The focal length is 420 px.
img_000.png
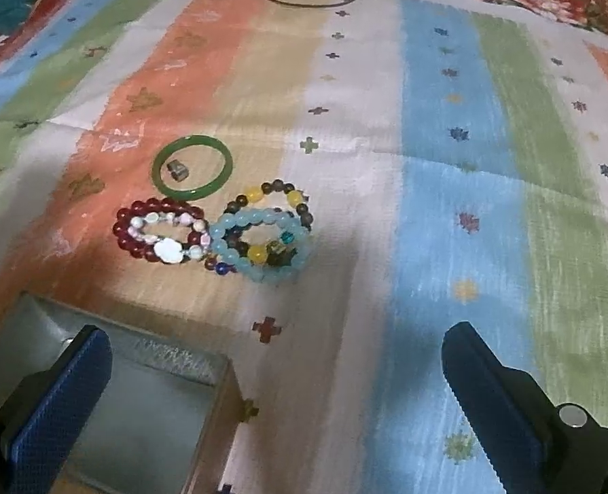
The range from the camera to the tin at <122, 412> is 22.9 cm.
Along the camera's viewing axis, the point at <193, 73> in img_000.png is 43.7 cm out.
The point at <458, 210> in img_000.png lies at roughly 32.3 cm from the camera.
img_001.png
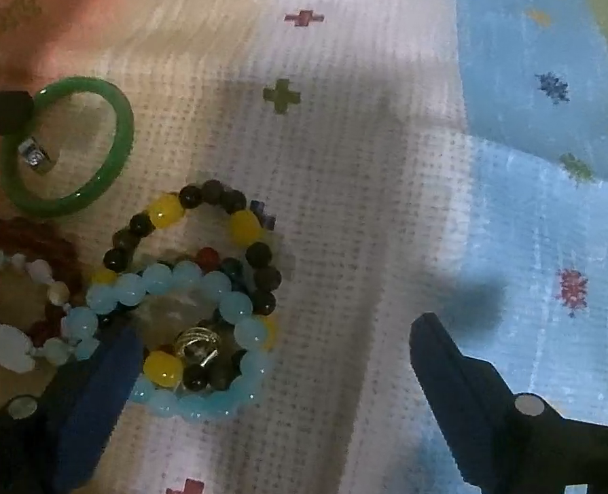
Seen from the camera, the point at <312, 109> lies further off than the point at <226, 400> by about 3.3 cm.
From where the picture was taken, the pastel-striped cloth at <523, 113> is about 18.0 cm away.
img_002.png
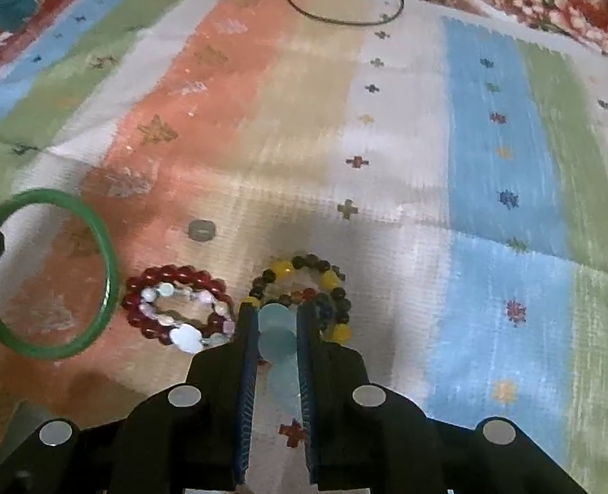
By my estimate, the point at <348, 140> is 36.8 cm from the camera.
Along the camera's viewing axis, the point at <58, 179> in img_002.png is 33.1 cm out.
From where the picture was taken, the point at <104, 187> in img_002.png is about 33.1 cm away.
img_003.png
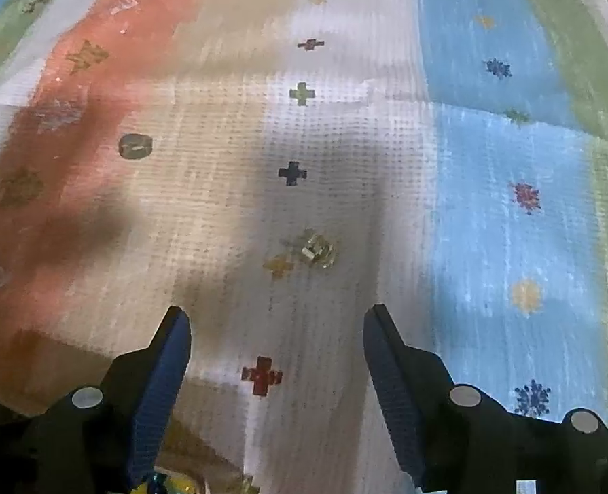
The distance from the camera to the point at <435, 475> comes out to 6.9 cm.
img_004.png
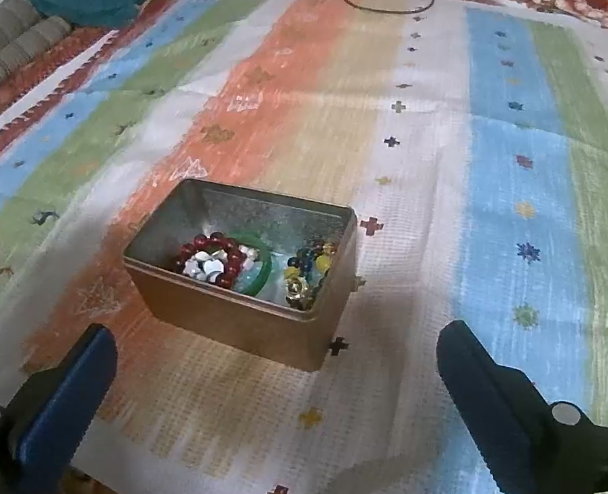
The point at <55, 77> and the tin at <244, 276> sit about 60.5 cm from each other.
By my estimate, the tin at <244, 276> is 31.6 cm from the camera.
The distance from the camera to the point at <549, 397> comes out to 23.5 cm.
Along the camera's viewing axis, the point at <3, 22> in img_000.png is 54.6 cm out.
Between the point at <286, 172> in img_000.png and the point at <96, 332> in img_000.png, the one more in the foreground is the point at <96, 332> in img_000.png.
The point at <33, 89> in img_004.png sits 59.9 cm from the camera.
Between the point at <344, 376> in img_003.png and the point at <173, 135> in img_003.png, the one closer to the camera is the point at <344, 376> in img_003.png.
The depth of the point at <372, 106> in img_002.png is 39.7 cm.
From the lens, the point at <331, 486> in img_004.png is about 20.9 cm away.
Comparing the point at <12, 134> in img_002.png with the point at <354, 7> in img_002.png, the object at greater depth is the point at <354, 7> in img_002.png.
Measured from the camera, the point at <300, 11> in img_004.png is 65.0 cm away.
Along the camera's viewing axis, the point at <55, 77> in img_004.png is 62.1 cm out.
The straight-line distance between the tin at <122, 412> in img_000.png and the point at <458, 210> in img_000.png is 28.8 cm.
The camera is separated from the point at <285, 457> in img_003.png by 17.9 cm.
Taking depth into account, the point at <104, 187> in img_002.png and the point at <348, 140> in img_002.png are 22.0 cm apart.
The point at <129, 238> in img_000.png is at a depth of 30.7 cm.
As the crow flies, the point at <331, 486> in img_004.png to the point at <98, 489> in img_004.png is 14.1 cm.
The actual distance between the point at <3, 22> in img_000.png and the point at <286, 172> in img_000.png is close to 67.7 cm.
